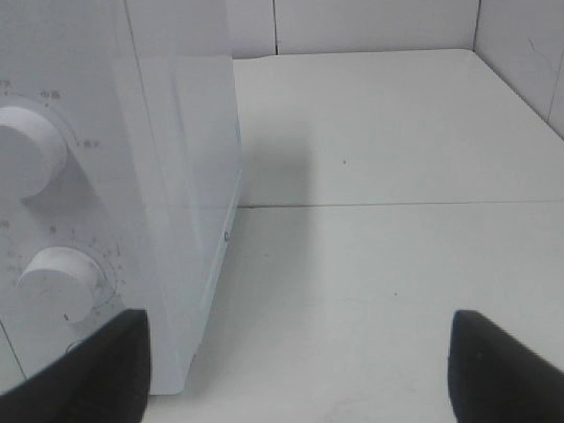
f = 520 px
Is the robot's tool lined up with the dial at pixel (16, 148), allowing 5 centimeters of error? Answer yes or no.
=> no
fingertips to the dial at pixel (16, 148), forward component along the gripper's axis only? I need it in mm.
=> 115
